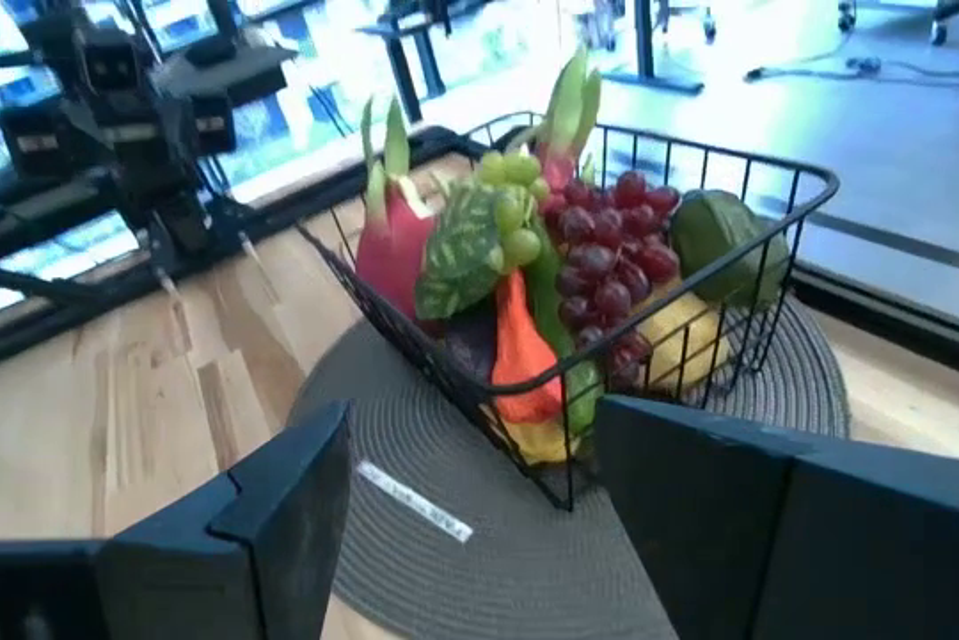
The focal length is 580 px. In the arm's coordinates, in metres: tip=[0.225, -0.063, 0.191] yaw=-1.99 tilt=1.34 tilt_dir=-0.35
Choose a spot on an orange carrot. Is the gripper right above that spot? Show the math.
Orange carrot: at (519, 338)
Where the gripper would land: below the image
Offset right in the image ≈ 0.011 m
Offset up in the image ≈ 0.160 m
Image right, in the arm's axes = (cos(yaw), sin(yaw)) = (cos(-1.99), sin(-1.99)) = (-0.407, -0.913)
Image up, in the arm's axes = (-sin(yaw), cos(yaw)) = (0.913, -0.407)
Move = offset right * image right + offset up * image up = 0.011 * (-0.407, -0.913) + 0.160 * (0.913, -0.407) = (0.142, -0.075) m
New position = tip + move = (0.225, -0.063) + (0.142, -0.075) = (0.367, -0.138) m
Length of the move = sqrt(0.142^2 + (-0.075)^2) = 0.161 m
Lined up (within 0.02 m)? 0.161 >= 0.02, so no
